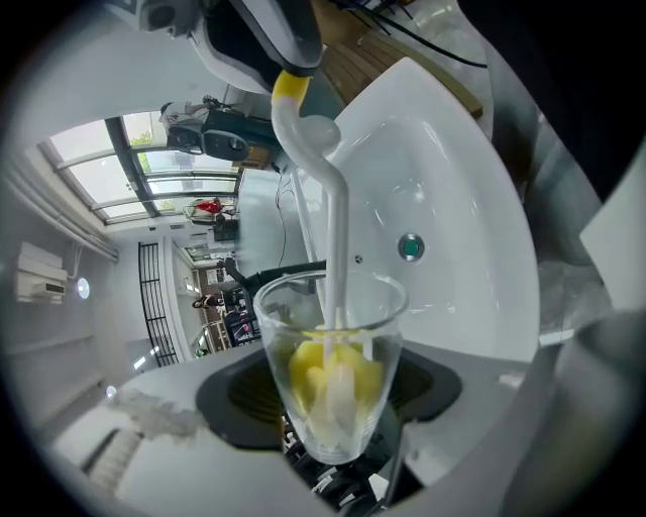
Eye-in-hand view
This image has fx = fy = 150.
The depth of the surface at 211,160 is 2.3 meters.
As the crow flies, the surface at 266,143 to the surface at 211,160 is 2.1 meters.
The surface at 266,143 lies at roughly 1.3 meters from the camera.
Along the camera's viewing axis, the surface at 226,178 is 2.9 meters out.
